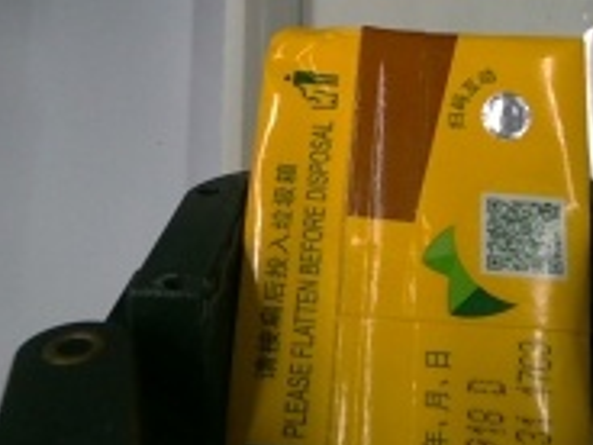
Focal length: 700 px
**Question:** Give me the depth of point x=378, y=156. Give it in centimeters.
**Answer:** Approx. 8.6 centimetres

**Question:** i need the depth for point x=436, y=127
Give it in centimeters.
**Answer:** Approx. 8.6 centimetres

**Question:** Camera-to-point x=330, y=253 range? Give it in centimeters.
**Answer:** Approx. 8.4 centimetres

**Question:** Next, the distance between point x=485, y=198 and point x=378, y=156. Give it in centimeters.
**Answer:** Approx. 1.4 centimetres

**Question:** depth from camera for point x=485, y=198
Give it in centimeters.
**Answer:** Approx. 8.4 centimetres

